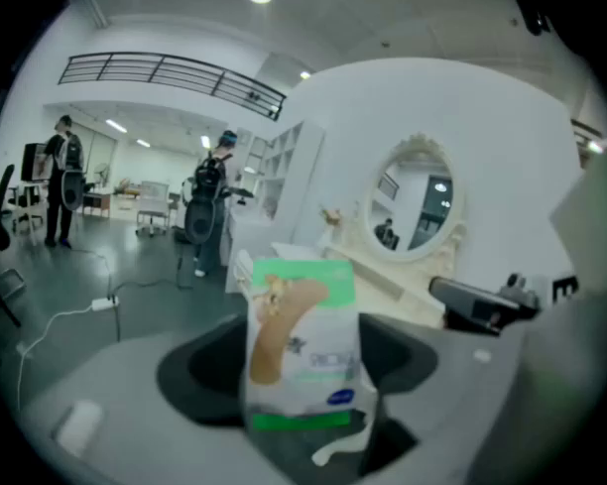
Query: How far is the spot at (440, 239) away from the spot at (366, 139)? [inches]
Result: It comes to 33.3 inches.
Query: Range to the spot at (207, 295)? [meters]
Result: Roughly 1.254 meters.
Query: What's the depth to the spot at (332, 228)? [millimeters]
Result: Estimated at 1009 millimeters.
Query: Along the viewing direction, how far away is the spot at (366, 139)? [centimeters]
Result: 91.0 centimeters.
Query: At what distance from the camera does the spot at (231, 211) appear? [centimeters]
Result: The depth is 158.7 centimeters.
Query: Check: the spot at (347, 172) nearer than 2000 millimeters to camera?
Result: yes
